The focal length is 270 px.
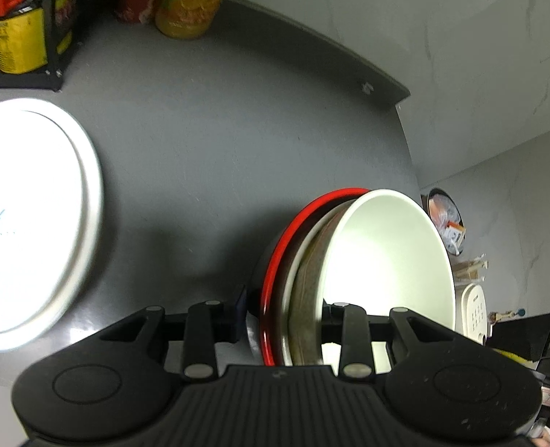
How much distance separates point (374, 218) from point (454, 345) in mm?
131

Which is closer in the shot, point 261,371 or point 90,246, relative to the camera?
point 261,371

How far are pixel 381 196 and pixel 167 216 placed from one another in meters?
0.172

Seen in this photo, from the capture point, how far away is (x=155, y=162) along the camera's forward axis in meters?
0.229

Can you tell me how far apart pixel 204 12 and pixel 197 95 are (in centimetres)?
11.5

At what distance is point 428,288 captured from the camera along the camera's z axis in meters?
0.185

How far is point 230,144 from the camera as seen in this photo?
0.274m

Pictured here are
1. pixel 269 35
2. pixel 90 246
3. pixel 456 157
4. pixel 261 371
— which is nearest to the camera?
pixel 261 371

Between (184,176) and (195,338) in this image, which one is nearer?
(195,338)

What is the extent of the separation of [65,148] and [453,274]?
0.934m

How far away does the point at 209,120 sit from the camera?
270 millimetres

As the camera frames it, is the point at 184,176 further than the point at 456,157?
No

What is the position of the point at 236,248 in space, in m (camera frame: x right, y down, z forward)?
(-0.035, 0.023, 0.247)

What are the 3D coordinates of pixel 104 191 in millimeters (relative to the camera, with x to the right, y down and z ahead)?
(-145, -28, 198)

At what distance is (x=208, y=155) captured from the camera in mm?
258

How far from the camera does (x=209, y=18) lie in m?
0.267

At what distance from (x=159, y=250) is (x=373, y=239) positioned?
0.562ft

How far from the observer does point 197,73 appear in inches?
10.97

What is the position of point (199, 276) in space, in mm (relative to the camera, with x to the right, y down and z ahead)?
(-64, 45, 222)

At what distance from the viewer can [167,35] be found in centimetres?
26.9

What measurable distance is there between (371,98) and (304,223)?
0.422m

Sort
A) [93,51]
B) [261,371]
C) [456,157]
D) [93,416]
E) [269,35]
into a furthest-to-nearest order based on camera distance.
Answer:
1. [456,157]
2. [269,35]
3. [93,51]
4. [261,371]
5. [93,416]

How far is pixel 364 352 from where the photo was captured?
67mm
